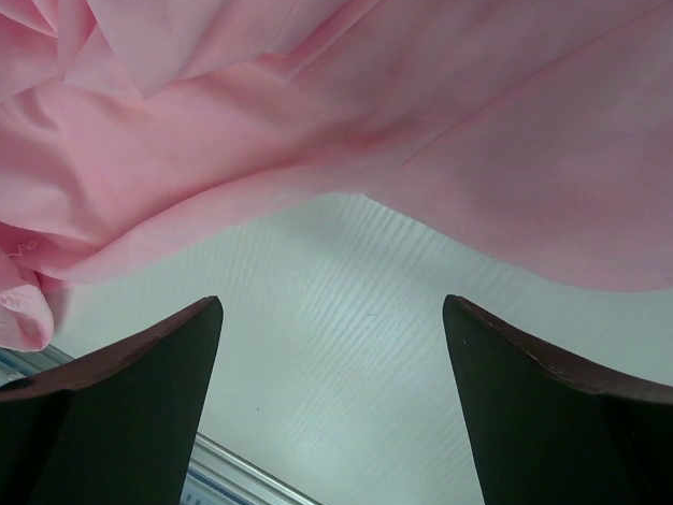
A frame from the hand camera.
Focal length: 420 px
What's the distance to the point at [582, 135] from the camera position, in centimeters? Relative to the camera, the point at [582, 135] sits at a depth of 16.1 centimeters.
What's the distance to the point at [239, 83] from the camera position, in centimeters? Relative to the camera, the point at [239, 83] sits at a depth of 19.3 centimeters.
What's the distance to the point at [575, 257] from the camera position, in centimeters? Relative to the camera, the point at [575, 257] sits at a depth of 18.5 centimeters.
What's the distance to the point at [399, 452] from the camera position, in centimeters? Relative to the camera, the point at [399, 452] sits at a depth of 28.7 centimeters.
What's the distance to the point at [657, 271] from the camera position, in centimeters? Relative to the camera, the point at [657, 271] sits at a depth of 17.7 centimeters.
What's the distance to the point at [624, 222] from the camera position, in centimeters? Relative to the camera, the point at [624, 222] sits at a depth of 17.2 centimeters.
